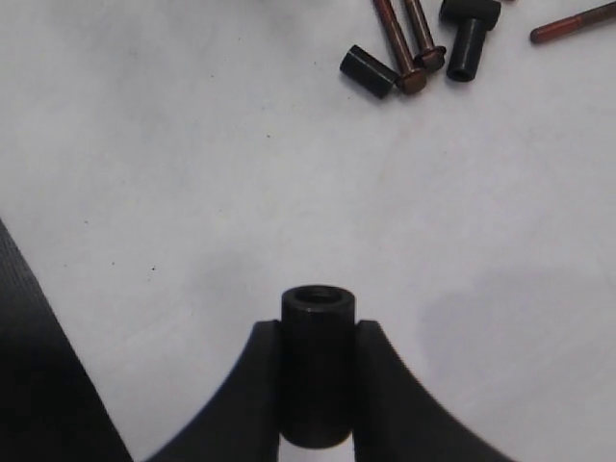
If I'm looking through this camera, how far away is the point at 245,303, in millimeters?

285 mm

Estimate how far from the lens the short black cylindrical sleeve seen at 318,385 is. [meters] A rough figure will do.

0.10 m

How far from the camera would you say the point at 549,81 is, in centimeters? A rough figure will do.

31 cm

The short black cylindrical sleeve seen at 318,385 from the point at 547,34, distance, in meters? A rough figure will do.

0.29 m

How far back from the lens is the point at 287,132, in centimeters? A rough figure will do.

30 cm

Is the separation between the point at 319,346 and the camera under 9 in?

Yes

